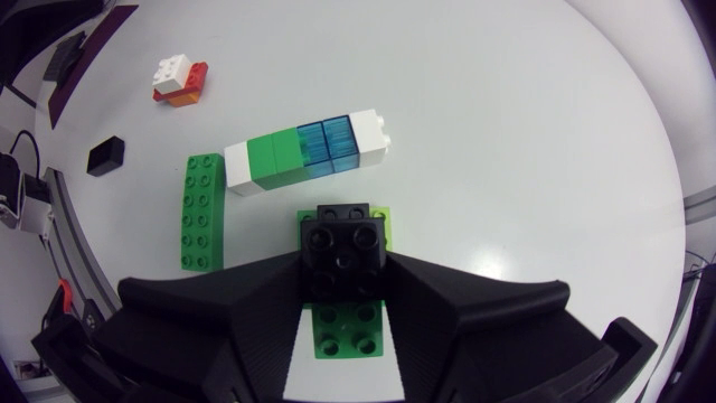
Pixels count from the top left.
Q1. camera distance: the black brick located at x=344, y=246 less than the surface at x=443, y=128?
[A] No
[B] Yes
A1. B

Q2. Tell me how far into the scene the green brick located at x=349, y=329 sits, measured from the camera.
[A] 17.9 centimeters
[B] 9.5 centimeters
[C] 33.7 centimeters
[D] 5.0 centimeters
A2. B

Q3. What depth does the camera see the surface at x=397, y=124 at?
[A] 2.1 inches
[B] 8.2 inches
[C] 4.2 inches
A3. B

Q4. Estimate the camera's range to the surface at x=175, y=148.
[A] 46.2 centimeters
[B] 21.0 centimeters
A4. B

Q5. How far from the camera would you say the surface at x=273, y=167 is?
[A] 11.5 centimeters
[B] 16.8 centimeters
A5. B

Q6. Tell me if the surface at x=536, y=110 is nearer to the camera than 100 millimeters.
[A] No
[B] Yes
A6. A

